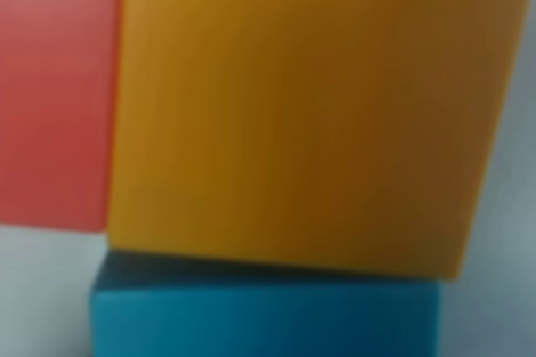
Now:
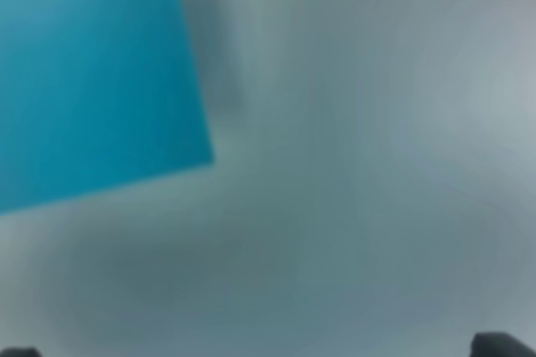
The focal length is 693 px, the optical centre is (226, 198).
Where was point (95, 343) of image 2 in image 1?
out of view
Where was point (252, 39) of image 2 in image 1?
[478, 291]
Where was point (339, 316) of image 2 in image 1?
out of view
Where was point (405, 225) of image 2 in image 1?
out of view
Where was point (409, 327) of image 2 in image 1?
out of view
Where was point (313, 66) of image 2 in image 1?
out of view
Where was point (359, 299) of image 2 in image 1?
out of view
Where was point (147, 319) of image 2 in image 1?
out of view
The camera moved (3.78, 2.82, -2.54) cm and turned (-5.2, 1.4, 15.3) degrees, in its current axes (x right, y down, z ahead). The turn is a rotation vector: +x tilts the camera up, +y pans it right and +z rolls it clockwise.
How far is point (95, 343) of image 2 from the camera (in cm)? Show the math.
Same point in image 1: out of view, so can't triangulate
Estimated depth ~ 17.6 cm
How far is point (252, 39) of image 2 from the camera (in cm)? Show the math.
Same point in image 1: (478, 291)
Lens distortion: small
Without the rotation = (478, 291) rotated by (5.2, -1.4, -15.3) degrees = (465, 161)
Shift in x = 465 - 252 = 213 px
Pixels from centre = 465 - 226 = 239 px
Depth = (focal length * move right - pixels from centre * move ahead) / shift = (693 * 3.78 - 239 * (-2.54)) / 213 = (2619.54 - (-607.06)) / 213 = 3226.6 / 213 = 15.1 cm
